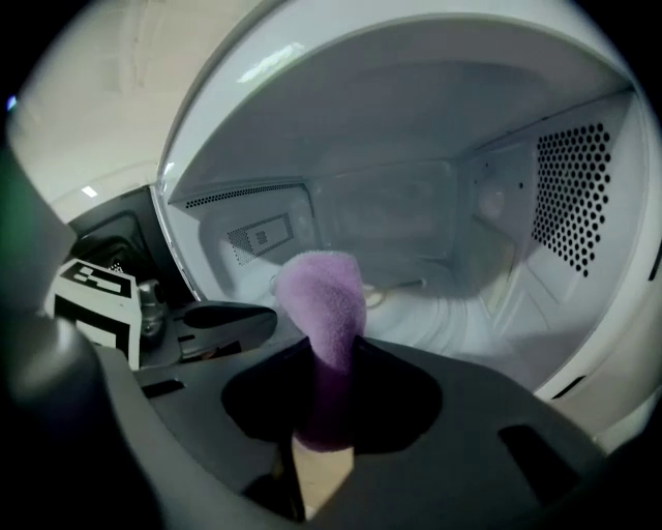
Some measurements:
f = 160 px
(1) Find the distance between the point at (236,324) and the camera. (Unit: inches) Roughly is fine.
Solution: 4 in
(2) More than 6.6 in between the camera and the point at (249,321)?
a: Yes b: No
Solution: b
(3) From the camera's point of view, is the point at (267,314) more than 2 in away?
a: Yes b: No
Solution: a
